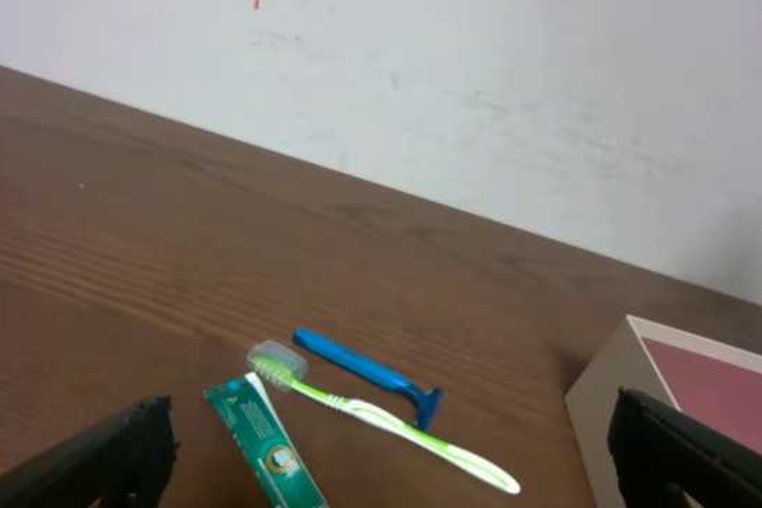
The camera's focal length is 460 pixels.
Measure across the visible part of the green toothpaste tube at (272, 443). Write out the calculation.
Actual span: about 2.3 cm
Opposite edges: (248, 459), (287, 435)
Apparent span = sqrt((287 - 248)^2 + (459 - 435)^2) = 46 px
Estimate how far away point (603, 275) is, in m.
0.589
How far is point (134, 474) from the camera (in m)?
0.081
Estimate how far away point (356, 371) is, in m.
0.321
